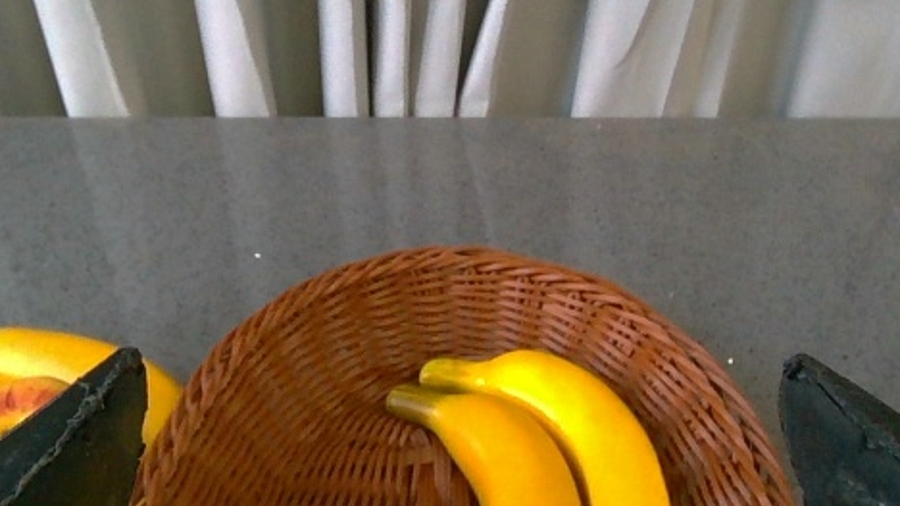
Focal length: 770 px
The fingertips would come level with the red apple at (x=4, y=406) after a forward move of 0.18m.
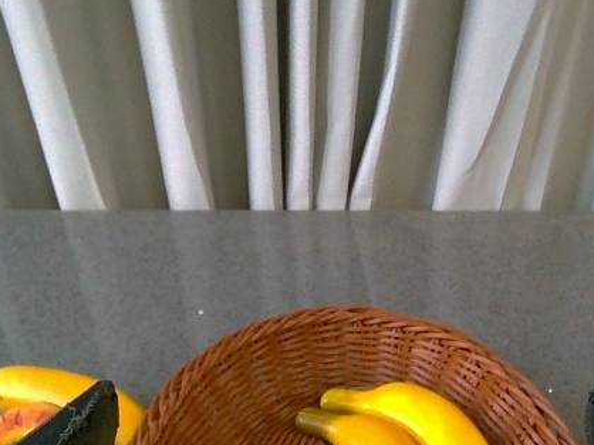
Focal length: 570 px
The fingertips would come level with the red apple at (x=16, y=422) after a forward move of 0.18m.
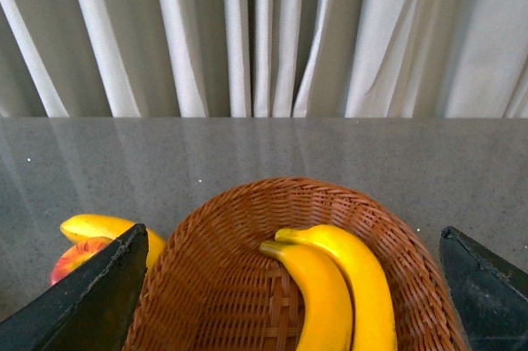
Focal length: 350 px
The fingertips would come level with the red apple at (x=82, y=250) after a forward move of 0.17m.
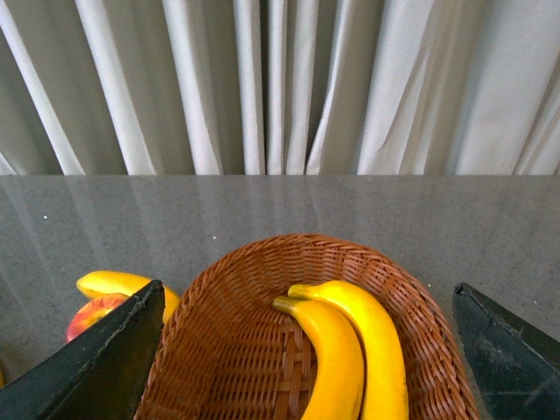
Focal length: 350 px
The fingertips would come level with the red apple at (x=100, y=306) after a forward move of 0.18m.
